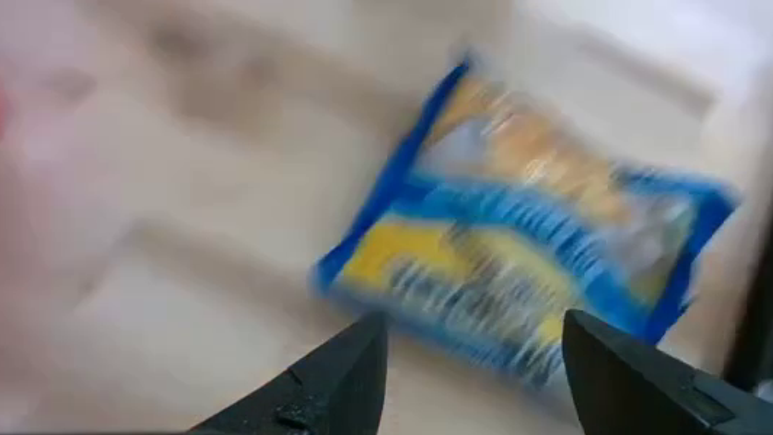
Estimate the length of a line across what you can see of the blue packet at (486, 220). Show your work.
True size ≈ 13.9 cm
Edge pixels: (383, 168), (678, 318)
Apparent size = √((678 − 383)² + (318 − 168)²) = 331 px
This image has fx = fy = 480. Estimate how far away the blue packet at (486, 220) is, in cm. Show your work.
Depth = focal length × true size ÷ apparent size = 480 × 13.9 ÷ 331 = 20.2 cm
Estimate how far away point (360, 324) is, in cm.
9.8
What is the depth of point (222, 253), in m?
0.214
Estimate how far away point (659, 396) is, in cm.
6.9
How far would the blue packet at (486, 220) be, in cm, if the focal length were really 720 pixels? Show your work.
Depth = focal length × true size ÷ apparent size = 720 × 13.9 ÷ 331 = 30.2 cm
